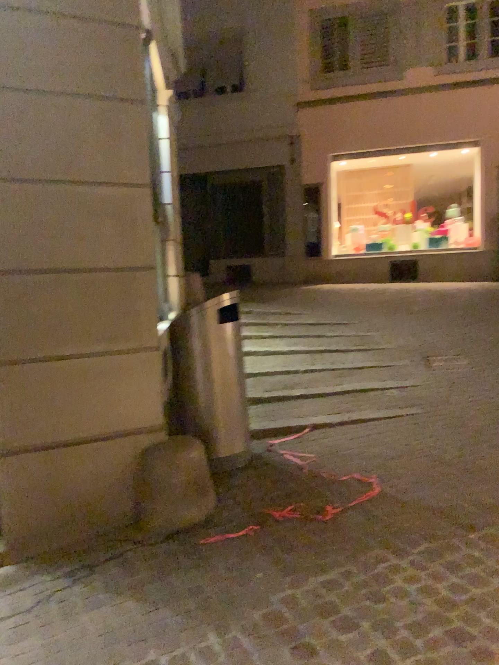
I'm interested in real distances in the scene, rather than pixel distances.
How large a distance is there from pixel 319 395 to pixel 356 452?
1135mm

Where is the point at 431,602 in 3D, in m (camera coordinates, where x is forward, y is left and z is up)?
(2.26, -0.75, -1.13)

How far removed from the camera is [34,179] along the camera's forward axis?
292 centimetres

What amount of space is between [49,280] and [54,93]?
993 millimetres

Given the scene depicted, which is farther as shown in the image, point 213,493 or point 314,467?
point 314,467

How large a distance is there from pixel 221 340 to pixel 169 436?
2.25 ft

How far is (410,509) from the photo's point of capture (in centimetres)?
299

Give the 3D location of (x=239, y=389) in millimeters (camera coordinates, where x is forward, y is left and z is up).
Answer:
(3748, 63, -437)

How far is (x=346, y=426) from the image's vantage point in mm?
4230

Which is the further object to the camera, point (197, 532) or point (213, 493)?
point (213, 493)

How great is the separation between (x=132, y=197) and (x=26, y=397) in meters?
1.25

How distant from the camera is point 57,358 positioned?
303 cm

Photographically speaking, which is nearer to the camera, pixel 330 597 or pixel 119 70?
pixel 330 597

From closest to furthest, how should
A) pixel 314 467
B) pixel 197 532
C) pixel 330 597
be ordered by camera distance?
pixel 330 597 → pixel 197 532 → pixel 314 467

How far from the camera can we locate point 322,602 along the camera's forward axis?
7.60 ft

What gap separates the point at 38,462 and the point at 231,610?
1346 mm

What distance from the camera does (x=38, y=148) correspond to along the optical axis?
9.60 ft

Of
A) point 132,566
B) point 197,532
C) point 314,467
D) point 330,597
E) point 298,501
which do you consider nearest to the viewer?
point 330,597

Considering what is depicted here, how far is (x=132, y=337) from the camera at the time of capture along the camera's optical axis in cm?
321

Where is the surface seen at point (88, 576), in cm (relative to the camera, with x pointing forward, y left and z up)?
(273, 79, -124)

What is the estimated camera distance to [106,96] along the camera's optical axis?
3.06 metres

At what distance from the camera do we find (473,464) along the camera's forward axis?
3389 millimetres

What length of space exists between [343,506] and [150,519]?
1.09 meters
